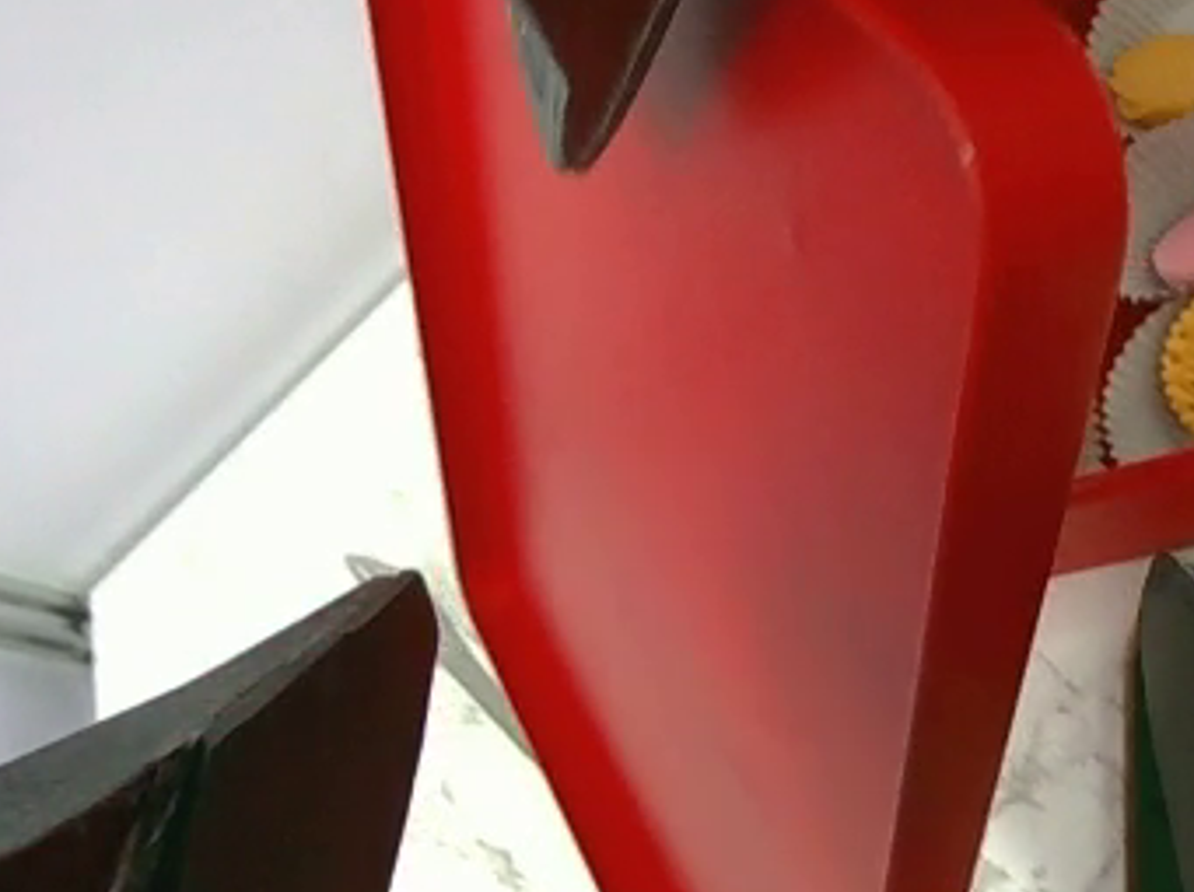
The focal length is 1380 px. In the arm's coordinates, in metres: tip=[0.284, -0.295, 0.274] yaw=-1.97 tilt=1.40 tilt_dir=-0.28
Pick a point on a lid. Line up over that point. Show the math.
Lid: at (765, 372)
Where the gripper would land: (839, 630)
Gap right in the picture ≈ 0.001 m
Gap up in the picture ≈ 0.026 m
Picture right, in the arm's axes = (cos(yaw), sin(yaw)) = (cos(-1.97), sin(-1.97)) = (-0.389, -0.921)
Picture up, in the arm's axes = (-sin(yaw), cos(yaw)) = (0.921, -0.389)
Move = gap right × picture right + gap up × picture up = 0.001 × (-0.389, -0.921) + 0.026 × (0.921, -0.389) = (0.024, -0.011) m
Target = tip + move = (0.284, -0.295) + (0.024, -0.011) = (0.308, -0.306) m
Length of the move = √(0.024² + (-0.011)²) = 0.026 m
Already lined up (within 0.02 m)? 0.026 ≥ 0.02, so no
